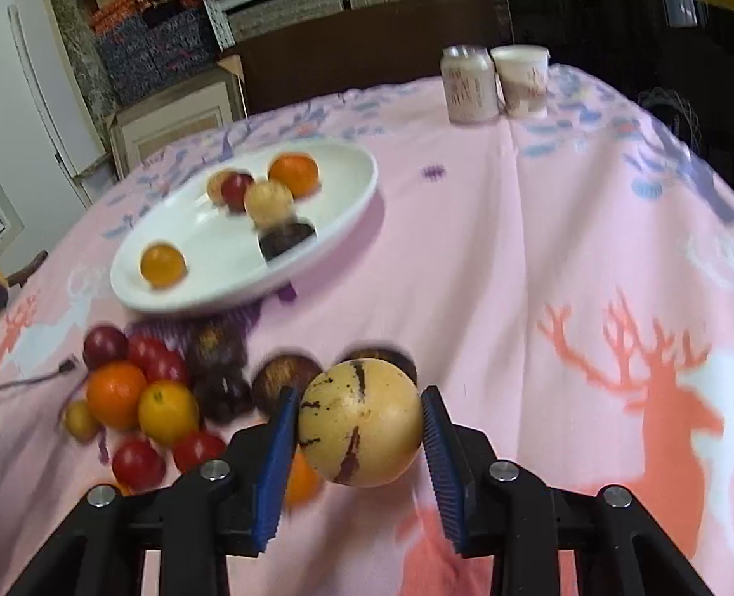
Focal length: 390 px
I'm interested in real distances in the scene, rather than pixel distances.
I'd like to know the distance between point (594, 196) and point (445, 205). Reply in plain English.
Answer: The straight-line distance between point (594, 196) and point (445, 205) is 12.4 cm.
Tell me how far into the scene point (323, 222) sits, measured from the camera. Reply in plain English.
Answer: The image puts point (323, 222) at a depth of 31.5 cm.
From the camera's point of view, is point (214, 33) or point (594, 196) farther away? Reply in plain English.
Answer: Between point (594, 196) and point (214, 33), the object deeper in the scene is point (214, 33).
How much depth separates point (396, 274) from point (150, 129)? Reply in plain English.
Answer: The distance from the camera to point (150, 129) exceeds that to point (396, 274) by 94.5 cm.
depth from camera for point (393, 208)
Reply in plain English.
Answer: In camera coordinates, point (393, 208) has a depth of 32.3 cm.
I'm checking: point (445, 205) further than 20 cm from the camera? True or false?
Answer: true
